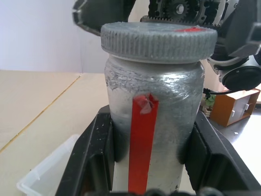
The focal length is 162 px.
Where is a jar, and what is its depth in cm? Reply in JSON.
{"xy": [152, 123], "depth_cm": 6.0}
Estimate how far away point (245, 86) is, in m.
0.29
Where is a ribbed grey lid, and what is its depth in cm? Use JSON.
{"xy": [158, 40], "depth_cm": 5.2}
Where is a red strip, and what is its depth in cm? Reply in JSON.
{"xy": [141, 142], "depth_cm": 6.4}
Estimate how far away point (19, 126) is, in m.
0.34
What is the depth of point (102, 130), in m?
0.07
